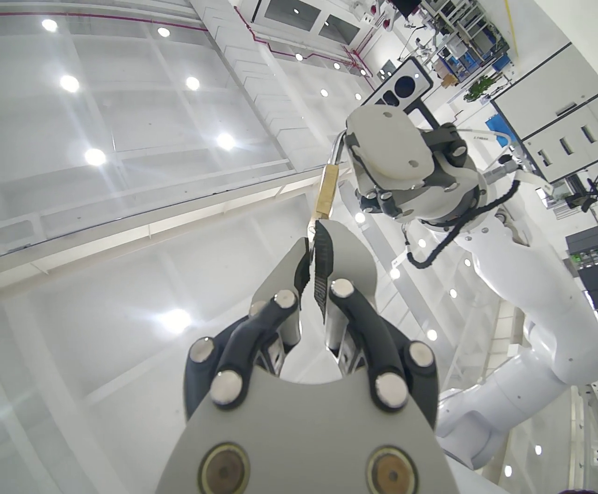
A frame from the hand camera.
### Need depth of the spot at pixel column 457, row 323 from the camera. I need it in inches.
184.2 in

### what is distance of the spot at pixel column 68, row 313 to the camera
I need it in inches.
93.1 in

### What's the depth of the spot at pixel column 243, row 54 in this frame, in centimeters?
487.0 cm

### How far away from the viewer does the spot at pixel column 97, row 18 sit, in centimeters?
427.9 cm

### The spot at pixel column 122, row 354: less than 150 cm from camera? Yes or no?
no

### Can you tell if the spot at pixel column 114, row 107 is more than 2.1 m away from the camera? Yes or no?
yes

